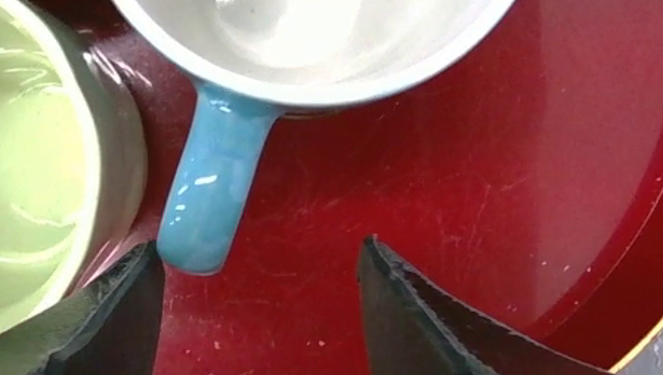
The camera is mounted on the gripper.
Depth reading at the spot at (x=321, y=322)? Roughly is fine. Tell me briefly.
The spot at (x=321, y=322) sits about 220 mm away.
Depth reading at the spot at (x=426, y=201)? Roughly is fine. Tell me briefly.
The spot at (x=426, y=201) sits about 222 mm away.
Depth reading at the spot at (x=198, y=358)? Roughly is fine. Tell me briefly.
The spot at (x=198, y=358) sits about 214 mm away.
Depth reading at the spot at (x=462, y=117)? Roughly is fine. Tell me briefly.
The spot at (x=462, y=117) sits about 222 mm away.
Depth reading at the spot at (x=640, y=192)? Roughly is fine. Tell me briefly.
The spot at (x=640, y=192) sits about 232 mm away.
